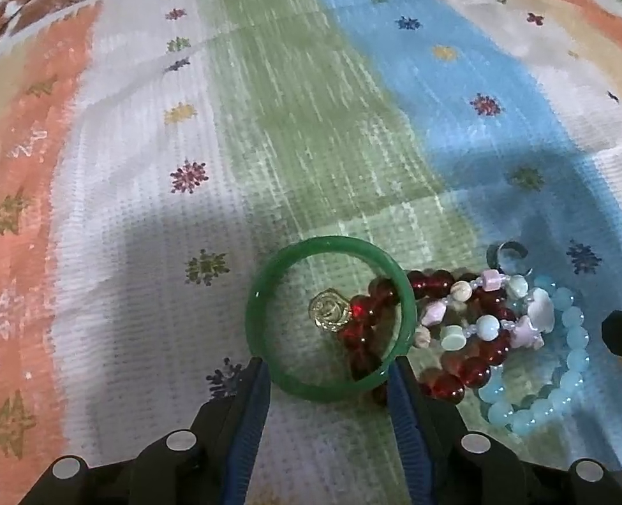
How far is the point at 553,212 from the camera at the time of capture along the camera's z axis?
0.19 meters

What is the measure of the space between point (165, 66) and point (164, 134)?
0.275ft

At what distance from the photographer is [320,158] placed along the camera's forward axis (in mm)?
213

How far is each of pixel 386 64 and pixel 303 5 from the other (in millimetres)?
119

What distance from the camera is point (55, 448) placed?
0.14 meters

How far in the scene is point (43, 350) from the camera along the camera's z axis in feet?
0.54

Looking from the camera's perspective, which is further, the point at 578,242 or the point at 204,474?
the point at 578,242

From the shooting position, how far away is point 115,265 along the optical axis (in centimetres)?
18.5

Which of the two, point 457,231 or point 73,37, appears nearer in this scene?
point 457,231

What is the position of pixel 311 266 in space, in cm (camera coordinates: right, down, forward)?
(0.0, 0.6, 18.2)

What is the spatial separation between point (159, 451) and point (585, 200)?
24.5 cm

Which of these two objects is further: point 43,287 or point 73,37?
point 73,37

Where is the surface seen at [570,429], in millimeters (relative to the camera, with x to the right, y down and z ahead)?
(120, 81, 138)

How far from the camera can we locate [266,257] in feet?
0.61

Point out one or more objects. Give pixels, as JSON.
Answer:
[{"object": "silver ring", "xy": [507, 256]}, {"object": "light blue bead bracelet", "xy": [543, 408]}, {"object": "dark red bead bracelet", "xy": [455, 379]}, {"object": "pastel bead bracelet", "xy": [486, 329]}, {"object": "green bangle", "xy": [267, 337]}, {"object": "gold ring", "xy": [329, 310]}]

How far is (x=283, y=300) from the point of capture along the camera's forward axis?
175mm

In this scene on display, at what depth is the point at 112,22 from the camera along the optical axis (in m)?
0.32

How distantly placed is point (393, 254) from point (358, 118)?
9.3cm
